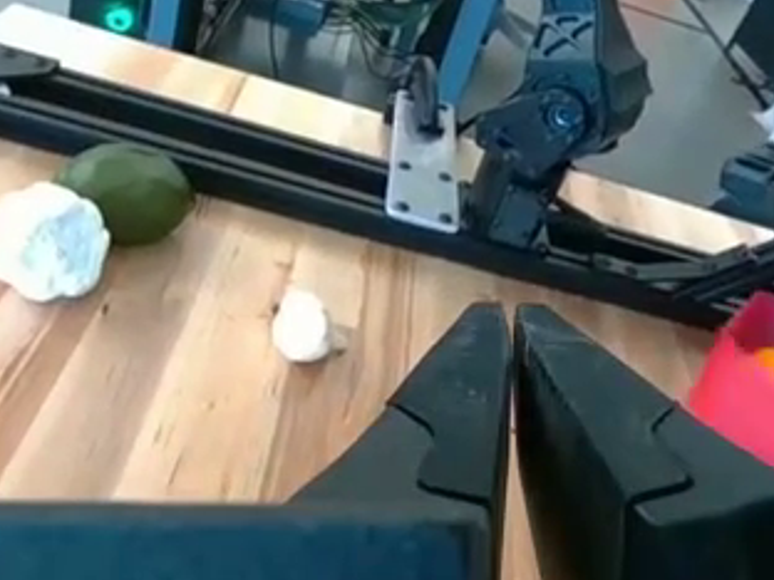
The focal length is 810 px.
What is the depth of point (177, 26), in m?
1.655
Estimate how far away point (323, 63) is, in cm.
253.5
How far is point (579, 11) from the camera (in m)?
0.480
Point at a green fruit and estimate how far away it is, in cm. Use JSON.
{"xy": [120, 174], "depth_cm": 43.5}
